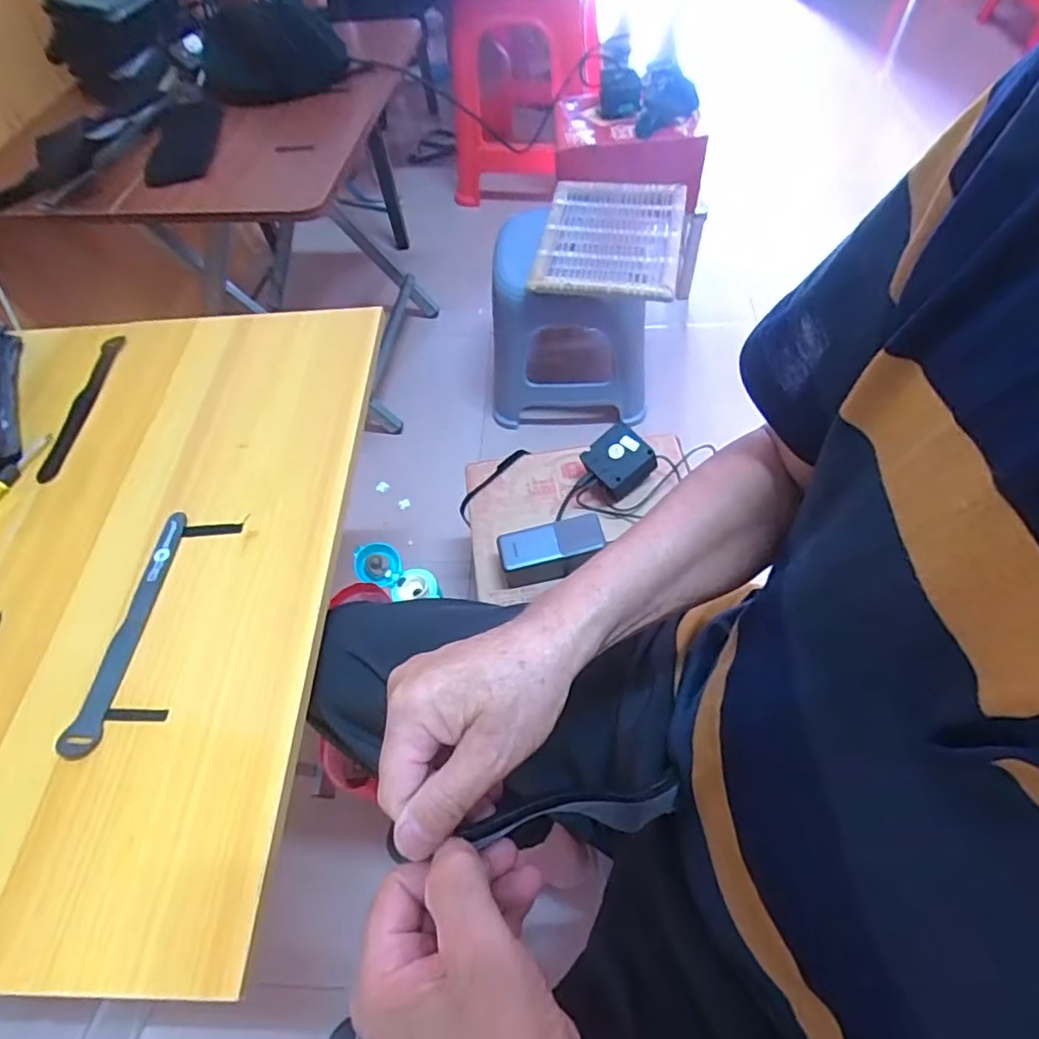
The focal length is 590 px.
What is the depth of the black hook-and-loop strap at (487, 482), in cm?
85.2
